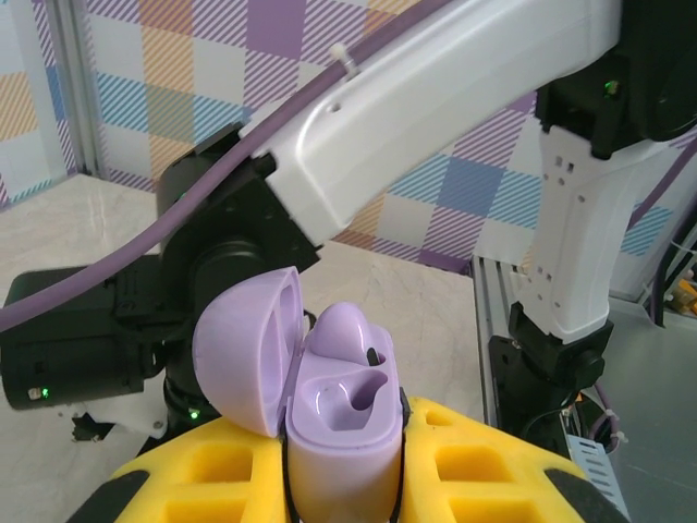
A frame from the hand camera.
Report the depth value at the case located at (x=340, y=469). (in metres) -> Approximately 0.065 metres.
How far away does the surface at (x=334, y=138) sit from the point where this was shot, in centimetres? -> Approximately 18.5 centimetres.
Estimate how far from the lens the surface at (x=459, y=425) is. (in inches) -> Approximately 3.0 inches.
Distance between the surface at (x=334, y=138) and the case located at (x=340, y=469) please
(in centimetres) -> Approximately 14.8 centimetres.
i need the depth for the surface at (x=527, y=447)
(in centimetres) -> Approximately 6.9 centimetres.
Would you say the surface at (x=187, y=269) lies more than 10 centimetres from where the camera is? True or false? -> True.
